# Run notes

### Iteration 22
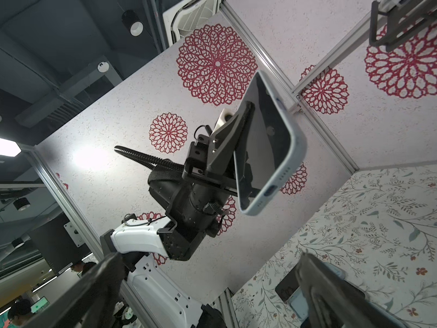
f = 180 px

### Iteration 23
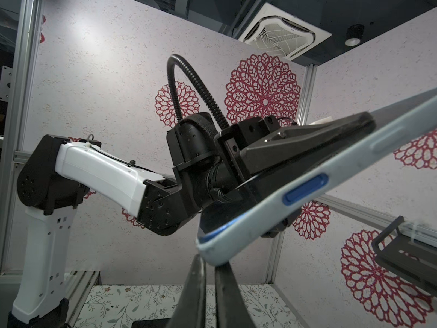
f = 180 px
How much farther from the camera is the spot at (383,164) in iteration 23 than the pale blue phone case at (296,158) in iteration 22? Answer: 43.7 cm
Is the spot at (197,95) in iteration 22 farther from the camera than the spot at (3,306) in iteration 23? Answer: yes
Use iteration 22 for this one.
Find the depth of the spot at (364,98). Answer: 63.8 cm
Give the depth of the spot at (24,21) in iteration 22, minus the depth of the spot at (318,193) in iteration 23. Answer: 189.0 cm
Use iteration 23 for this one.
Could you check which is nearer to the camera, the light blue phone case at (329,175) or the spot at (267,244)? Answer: the light blue phone case at (329,175)
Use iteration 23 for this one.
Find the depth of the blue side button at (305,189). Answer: 8.0 cm
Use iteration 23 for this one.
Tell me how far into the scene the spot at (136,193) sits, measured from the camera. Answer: 25.2 cm
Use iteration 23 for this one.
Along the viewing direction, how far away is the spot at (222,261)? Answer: 7.8 cm
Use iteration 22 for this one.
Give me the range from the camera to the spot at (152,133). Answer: 79.3 cm
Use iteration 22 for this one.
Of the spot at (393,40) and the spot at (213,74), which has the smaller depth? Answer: the spot at (393,40)
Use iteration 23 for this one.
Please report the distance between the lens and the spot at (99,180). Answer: 27.7 cm
